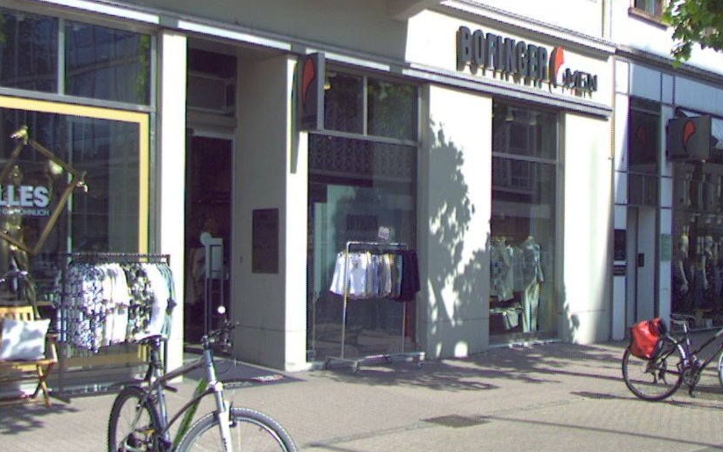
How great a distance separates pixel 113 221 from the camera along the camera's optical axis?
10339mm

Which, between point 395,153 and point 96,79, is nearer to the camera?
point 96,79

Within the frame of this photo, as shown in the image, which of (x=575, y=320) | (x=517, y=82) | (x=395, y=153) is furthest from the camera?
(x=575, y=320)

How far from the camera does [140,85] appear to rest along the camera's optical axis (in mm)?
10037

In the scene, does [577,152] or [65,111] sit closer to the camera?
[65,111]

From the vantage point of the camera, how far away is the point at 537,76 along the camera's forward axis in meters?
14.3

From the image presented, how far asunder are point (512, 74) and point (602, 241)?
3.54 m

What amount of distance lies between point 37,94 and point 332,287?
4172mm

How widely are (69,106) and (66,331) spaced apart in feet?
7.43

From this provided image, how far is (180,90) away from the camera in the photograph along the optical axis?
37.5ft

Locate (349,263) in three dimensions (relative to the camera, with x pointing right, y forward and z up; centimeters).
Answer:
(-16, 1093, -45)

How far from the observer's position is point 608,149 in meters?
15.7

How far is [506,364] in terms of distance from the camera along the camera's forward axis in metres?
11.9

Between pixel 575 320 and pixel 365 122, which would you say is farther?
pixel 575 320

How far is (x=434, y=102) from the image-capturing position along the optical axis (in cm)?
1260

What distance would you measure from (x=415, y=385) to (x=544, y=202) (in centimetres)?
621

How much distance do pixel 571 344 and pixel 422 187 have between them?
12.9 ft

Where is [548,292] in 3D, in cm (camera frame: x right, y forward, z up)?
(321, 1507, -110)

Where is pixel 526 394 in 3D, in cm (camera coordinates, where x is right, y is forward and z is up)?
(177, 937, -175)

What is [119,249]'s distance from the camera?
33.7 feet

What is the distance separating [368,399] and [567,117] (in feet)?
25.3

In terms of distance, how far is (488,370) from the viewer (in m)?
11.3

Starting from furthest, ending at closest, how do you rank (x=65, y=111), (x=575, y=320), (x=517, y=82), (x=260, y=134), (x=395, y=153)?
(x=575, y=320) → (x=517, y=82) → (x=395, y=153) → (x=260, y=134) → (x=65, y=111)
